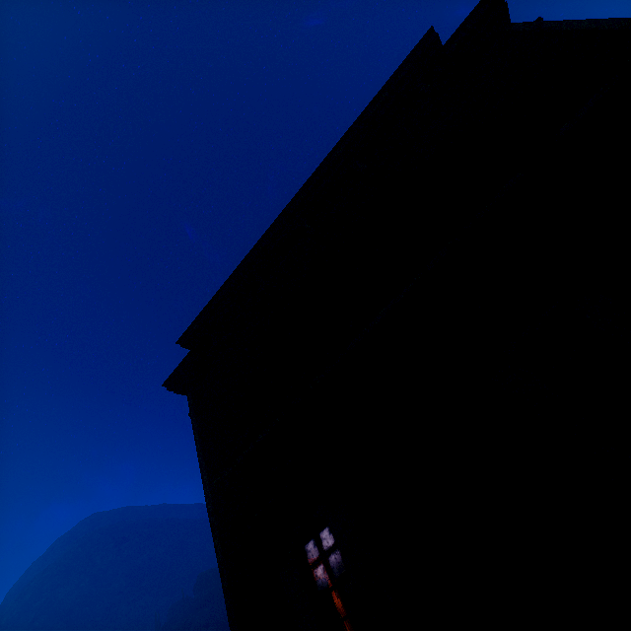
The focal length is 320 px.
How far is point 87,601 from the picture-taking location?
246ft

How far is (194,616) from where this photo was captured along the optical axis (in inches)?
2008

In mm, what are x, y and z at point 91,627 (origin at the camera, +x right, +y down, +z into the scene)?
(-48744, 67813, 68562)

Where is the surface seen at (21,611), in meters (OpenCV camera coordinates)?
(-72.76, 73.25, 78.00)

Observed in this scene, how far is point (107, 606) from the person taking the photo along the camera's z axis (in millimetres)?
72688

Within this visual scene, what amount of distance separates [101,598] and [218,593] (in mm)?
45343

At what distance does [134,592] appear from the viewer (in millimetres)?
74688

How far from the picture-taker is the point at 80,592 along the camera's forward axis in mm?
78500

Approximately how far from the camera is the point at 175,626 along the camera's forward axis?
51812mm

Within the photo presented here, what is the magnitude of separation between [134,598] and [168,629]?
1035 inches

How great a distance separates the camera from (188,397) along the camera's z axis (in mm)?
7773

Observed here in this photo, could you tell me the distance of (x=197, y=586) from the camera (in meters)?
57.9

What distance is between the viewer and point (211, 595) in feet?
177

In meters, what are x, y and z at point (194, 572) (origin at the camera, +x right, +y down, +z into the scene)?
(-30.19, 64.21, 78.88)
